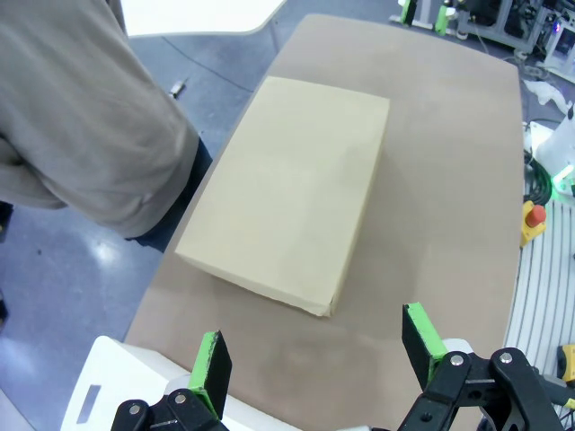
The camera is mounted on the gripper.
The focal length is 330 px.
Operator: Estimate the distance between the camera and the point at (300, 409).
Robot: Looks like 43.1 cm.
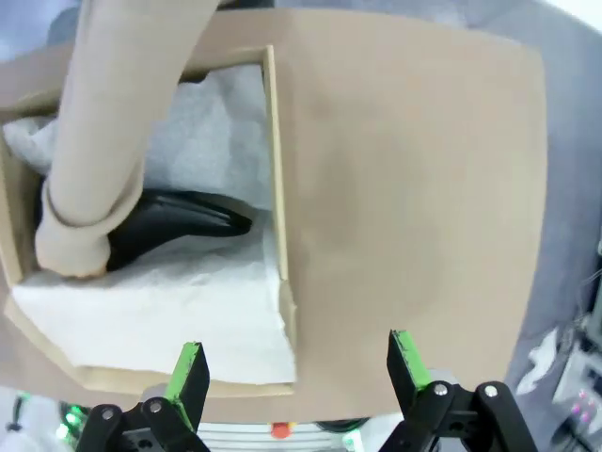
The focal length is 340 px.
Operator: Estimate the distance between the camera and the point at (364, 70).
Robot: Looks like 38.0 cm.
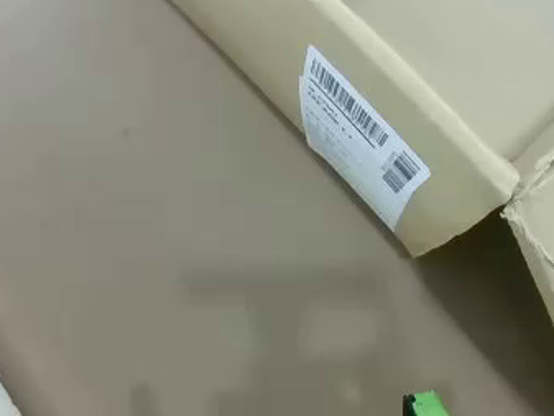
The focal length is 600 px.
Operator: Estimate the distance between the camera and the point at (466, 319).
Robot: Looks like 24.6 cm.
